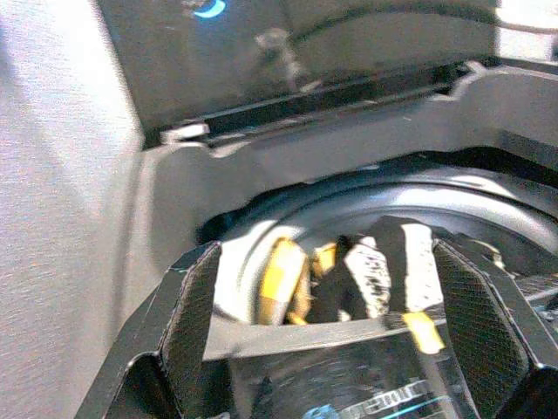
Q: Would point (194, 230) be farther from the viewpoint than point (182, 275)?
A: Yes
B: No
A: A
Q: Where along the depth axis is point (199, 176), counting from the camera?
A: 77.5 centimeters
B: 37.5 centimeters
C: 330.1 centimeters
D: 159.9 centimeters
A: B
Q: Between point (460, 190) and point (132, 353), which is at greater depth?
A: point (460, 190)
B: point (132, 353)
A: A
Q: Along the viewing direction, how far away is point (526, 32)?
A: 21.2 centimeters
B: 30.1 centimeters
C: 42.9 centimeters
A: C
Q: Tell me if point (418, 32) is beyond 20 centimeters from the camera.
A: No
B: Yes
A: B
